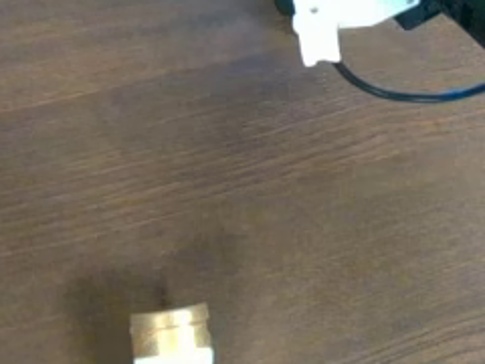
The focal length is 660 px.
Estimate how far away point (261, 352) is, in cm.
44.6
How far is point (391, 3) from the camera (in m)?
0.362
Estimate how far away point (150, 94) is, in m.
0.487
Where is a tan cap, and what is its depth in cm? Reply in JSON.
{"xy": [166, 332], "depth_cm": 38.7}
